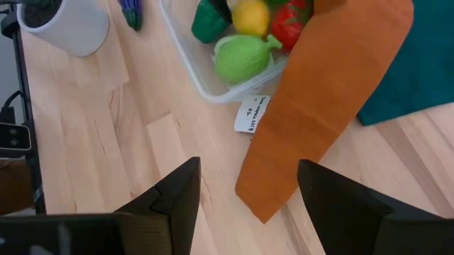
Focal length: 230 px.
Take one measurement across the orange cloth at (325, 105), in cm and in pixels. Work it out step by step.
True size ≈ 7.2 cm
Edges: (279, 84), (351, 118)
Size in pixels = √((351 − 279)² + (118 − 84)²) = 80 px
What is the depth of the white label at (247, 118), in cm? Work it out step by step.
True size ≈ 4.9 cm
Edges: (241, 131), (259, 95)
Size in pixels = √((259 − 241)² + (131 − 95)²) = 40 px
Distance = focal length × true size / size in pixels = 230 × 4.9 / 40 = 28.2 cm
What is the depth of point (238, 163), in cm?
27.4
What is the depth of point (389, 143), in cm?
23.3
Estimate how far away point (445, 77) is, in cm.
22.6
